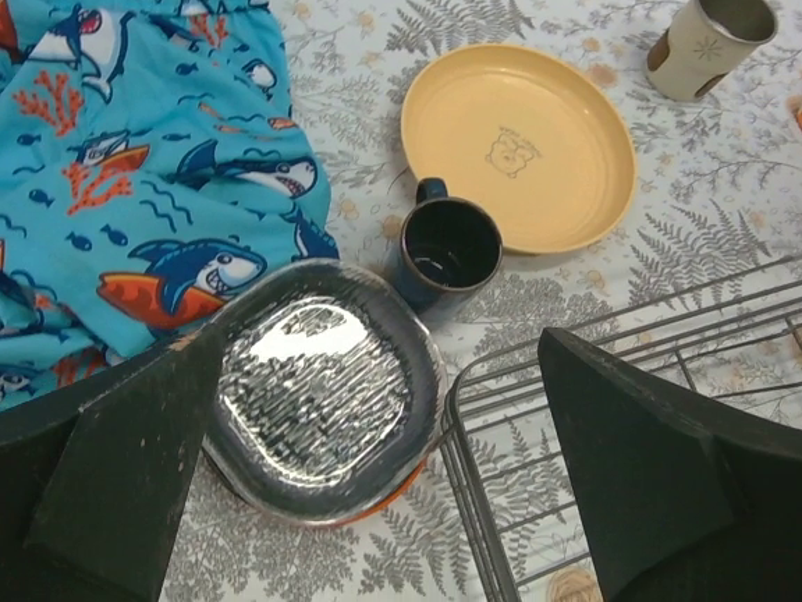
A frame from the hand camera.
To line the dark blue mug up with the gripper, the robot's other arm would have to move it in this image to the left.
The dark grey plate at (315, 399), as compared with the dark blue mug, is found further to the left in the image.
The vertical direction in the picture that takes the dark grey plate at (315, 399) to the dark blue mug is up.
